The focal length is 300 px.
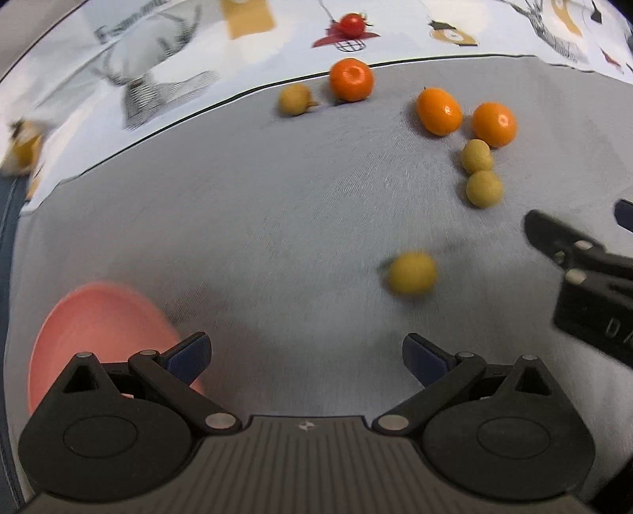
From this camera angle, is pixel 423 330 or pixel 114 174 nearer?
pixel 423 330

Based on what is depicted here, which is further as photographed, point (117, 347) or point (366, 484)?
point (117, 347)

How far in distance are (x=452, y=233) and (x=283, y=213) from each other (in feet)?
0.381

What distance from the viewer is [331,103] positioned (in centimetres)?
23.1

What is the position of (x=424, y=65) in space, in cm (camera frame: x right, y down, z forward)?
(11.9, -20.7, 23.8)

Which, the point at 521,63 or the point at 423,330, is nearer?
the point at 423,330

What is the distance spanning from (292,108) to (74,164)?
0.286 m

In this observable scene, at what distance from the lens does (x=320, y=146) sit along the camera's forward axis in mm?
217

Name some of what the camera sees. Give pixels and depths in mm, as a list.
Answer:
- red tomato (352, 23): 250 mm
- pink plate (95, 327): 179 mm
- yellow-green fruit (412, 273): 159 mm

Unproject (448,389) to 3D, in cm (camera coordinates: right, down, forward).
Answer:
(3.9, 3.6, 7.1)

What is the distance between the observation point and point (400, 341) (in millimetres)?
162

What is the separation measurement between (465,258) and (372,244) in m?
0.063

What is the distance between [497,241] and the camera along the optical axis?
0.173m

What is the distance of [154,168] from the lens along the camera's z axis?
238mm

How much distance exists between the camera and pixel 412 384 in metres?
0.152

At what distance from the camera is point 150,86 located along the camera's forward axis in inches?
10.72

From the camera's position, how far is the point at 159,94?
0.893 feet

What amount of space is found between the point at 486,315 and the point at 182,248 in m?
0.215
